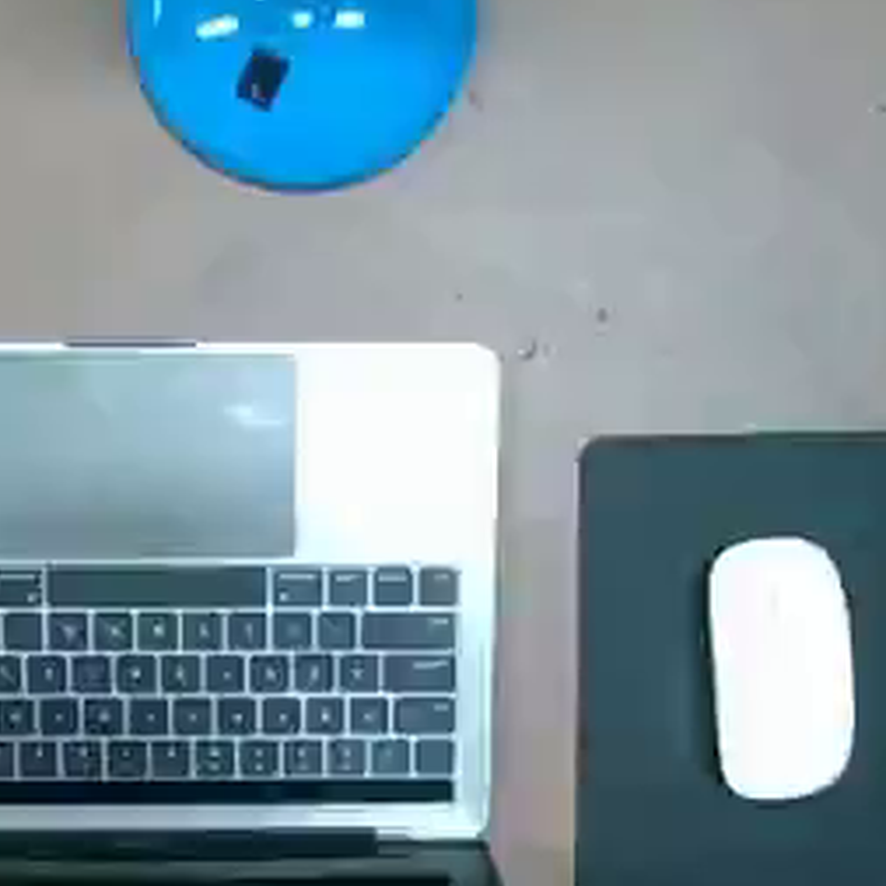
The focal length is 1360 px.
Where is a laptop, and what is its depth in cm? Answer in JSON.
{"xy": [134, 614], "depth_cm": 57.7}
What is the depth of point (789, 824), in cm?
60.4
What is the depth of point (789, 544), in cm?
57.2
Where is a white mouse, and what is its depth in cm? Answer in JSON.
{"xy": [779, 625], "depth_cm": 56.5}
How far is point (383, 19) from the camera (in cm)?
53.8
